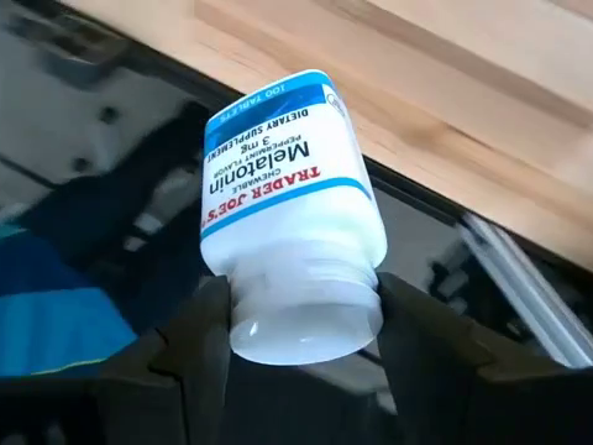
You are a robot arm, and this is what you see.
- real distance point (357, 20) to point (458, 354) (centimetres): 22.8
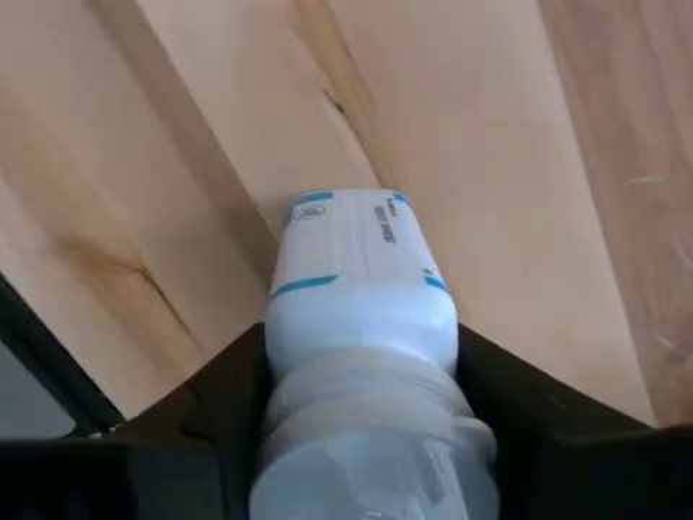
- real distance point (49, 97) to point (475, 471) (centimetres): 13.9
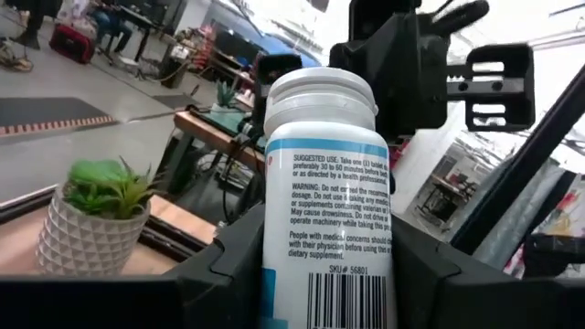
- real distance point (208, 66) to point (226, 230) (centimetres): 564.9
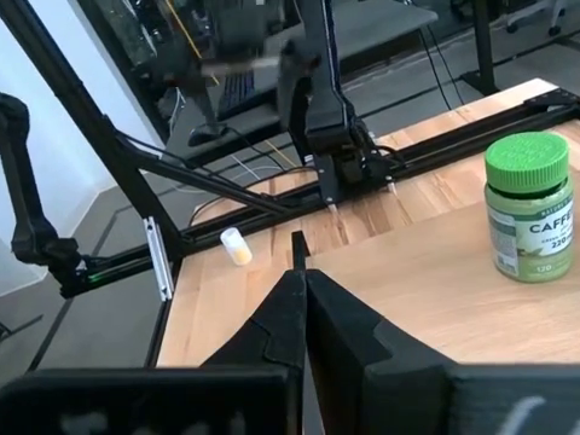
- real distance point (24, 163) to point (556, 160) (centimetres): 78.1
